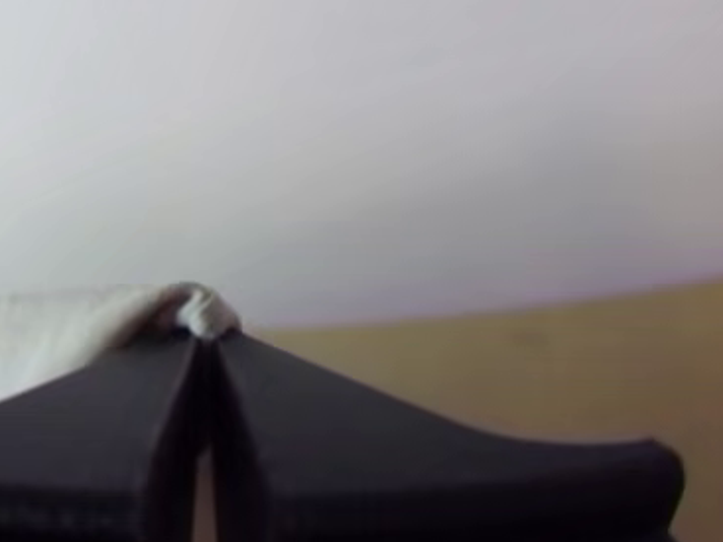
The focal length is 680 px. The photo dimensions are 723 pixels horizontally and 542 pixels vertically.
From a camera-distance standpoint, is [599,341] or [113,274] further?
[113,274]

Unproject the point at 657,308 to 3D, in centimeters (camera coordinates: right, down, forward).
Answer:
(28.0, 4.3, 59.5)

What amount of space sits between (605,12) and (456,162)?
18.6 cm

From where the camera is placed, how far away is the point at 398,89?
1.822 feet

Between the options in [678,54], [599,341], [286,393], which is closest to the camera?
[286,393]

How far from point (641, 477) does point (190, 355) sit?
0.195 feet

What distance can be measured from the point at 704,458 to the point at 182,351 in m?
0.489

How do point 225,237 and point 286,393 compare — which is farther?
point 225,237

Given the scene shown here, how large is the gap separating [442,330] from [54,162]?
1.390 ft

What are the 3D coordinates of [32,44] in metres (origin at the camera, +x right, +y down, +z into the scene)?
(-0.304, -0.210, 0.554)

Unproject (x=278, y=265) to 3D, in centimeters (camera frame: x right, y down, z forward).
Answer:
(-8.3, -0.6, 67.7)

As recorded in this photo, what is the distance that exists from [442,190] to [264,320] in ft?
0.800

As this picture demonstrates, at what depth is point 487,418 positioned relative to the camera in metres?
0.554

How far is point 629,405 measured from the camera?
0.521 m

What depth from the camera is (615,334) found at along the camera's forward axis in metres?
0.587

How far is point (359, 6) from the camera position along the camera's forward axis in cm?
51.5

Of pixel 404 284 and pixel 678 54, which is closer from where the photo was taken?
pixel 678 54

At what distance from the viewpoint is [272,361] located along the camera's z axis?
0.084 m

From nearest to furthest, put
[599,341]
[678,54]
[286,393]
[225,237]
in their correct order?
1. [286,393]
2. [678,54]
3. [599,341]
4. [225,237]

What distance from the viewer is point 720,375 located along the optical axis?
0.511 meters

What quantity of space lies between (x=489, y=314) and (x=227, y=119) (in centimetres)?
32.5

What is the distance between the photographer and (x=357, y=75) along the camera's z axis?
0.552 metres

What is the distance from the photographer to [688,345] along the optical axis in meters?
0.547
